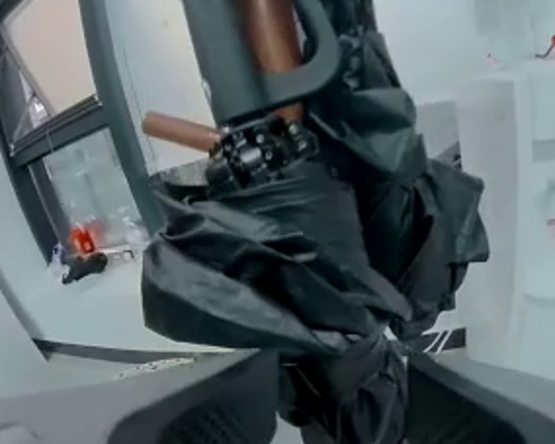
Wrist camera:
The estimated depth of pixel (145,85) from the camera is 111.9 centimeters.
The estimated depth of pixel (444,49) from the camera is 76.8 centimeters.
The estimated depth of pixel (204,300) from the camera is 11.0 centimeters.
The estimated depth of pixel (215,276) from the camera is 11.2 centimeters.
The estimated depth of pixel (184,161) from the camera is 122.4 centimeters.
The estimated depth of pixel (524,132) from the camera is 31.6 centimeters.
